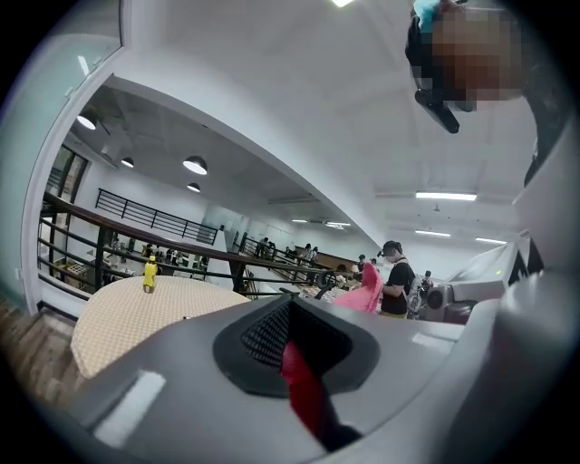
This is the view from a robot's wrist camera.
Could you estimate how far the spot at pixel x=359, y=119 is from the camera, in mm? 1840 millimetres.
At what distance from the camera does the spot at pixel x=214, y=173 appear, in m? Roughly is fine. 5.33 metres.
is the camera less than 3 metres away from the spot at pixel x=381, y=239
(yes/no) No.
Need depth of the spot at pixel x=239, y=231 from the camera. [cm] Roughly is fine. 704 centimetres.
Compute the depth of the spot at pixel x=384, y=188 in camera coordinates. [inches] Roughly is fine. 136 inches.
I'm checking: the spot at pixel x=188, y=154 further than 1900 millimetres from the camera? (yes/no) Yes.
